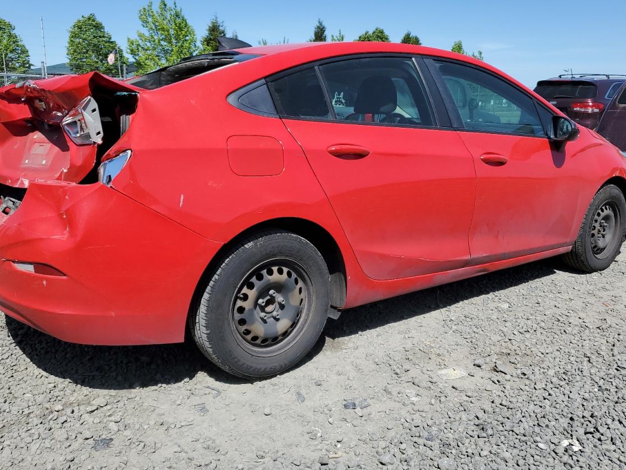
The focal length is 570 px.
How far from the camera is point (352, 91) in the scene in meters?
3.06

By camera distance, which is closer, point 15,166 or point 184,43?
point 15,166

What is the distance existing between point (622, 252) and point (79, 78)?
16.5 feet

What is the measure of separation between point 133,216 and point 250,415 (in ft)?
3.39

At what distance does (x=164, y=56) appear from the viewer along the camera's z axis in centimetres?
2999

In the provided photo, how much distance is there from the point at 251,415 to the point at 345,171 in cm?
124

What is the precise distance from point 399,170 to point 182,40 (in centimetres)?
2938

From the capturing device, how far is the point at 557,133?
4003mm

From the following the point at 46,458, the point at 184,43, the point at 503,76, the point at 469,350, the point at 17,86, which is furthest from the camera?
the point at 184,43

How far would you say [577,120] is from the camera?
948 centimetres

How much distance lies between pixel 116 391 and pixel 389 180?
1723 millimetres

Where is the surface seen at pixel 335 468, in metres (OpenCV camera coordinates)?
(0.09, 0.90, 2.22)

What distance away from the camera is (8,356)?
3.00m

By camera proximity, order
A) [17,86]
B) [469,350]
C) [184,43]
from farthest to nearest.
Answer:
[184,43] > [469,350] > [17,86]

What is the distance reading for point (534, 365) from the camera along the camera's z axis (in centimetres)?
308

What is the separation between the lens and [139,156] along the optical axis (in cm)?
226

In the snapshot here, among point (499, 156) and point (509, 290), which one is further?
point (509, 290)

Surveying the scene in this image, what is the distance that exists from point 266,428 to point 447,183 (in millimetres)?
1694

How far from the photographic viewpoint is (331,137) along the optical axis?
2.82 m

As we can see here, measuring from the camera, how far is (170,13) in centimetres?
2929

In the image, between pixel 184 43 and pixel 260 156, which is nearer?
pixel 260 156

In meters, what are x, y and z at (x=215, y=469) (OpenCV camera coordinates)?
(-0.38, 0.90, 2.19)

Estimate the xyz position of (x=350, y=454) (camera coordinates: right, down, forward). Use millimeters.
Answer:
(150, 877, 2300)
